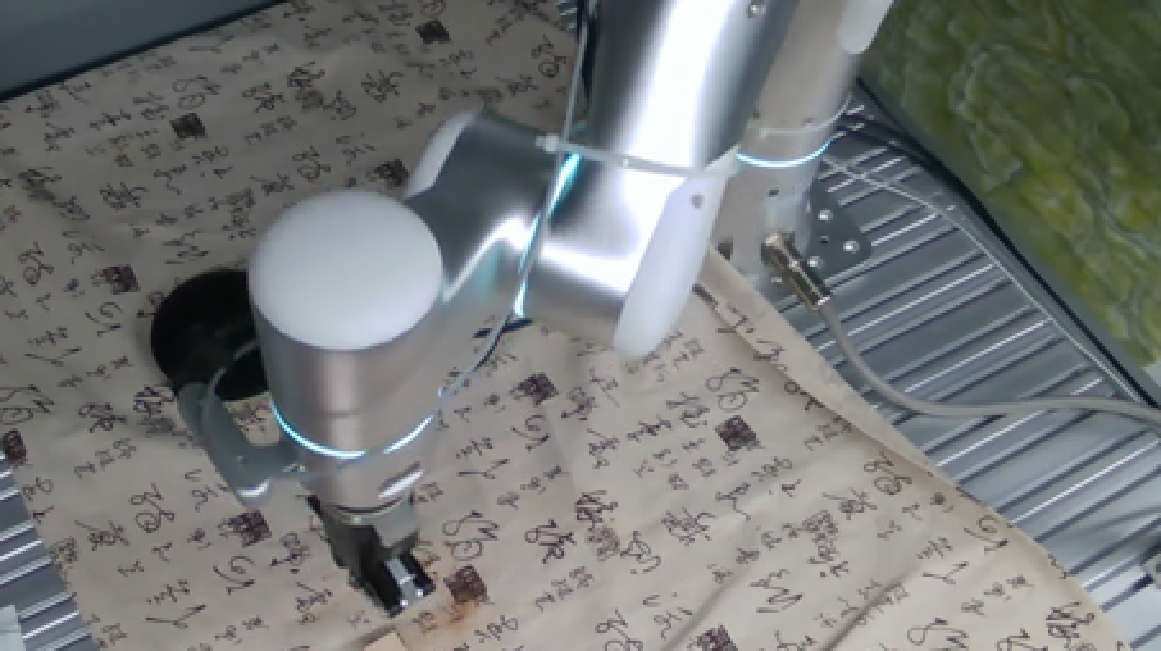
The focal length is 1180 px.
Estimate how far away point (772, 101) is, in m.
1.014
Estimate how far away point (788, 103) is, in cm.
101.2
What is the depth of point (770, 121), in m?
1.034
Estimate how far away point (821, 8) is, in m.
0.923
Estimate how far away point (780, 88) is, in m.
1.001
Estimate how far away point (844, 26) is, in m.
0.931
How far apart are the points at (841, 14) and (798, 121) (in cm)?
12.5
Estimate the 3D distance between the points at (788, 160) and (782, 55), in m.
0.122
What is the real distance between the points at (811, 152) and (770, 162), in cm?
4.0
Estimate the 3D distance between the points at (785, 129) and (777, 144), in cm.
2.0
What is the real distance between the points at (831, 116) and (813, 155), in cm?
4.7
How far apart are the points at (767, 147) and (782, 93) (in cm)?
6.5
